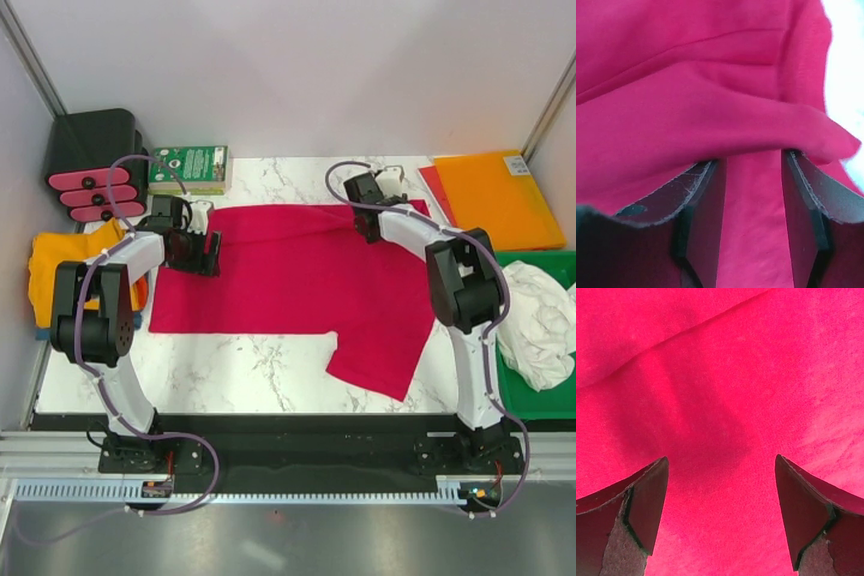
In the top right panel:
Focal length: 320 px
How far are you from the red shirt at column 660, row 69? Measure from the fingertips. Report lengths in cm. Looks like 5.9 cm.
